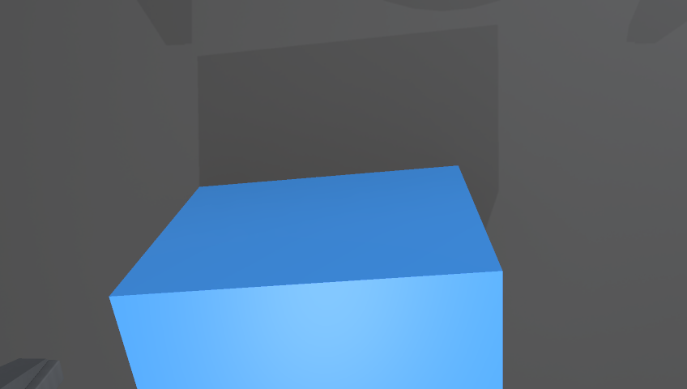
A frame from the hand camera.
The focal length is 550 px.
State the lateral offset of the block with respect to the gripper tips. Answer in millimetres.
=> left 10
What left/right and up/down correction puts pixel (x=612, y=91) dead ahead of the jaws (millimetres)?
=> right 64, up 34
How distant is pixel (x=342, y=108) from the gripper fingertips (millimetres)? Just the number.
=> 80
